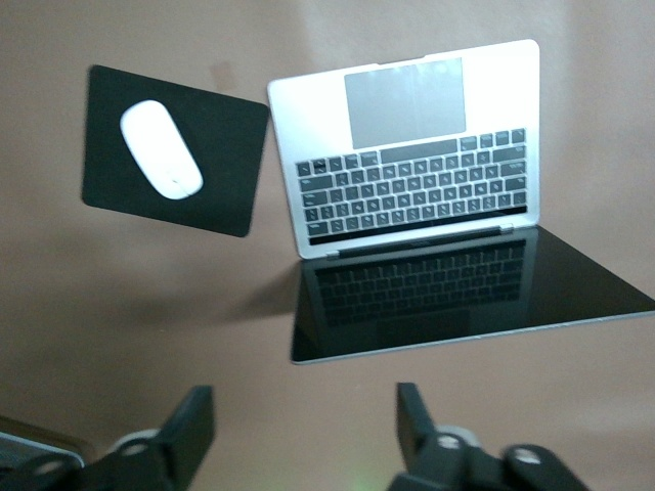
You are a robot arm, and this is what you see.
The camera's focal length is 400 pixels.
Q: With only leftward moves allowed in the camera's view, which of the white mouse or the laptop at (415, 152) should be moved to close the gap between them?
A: the laptop
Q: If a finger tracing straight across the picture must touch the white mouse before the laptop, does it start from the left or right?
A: left
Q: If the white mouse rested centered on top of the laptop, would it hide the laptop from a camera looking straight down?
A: no
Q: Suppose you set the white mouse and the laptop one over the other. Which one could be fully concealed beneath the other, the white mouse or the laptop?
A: the white mouse
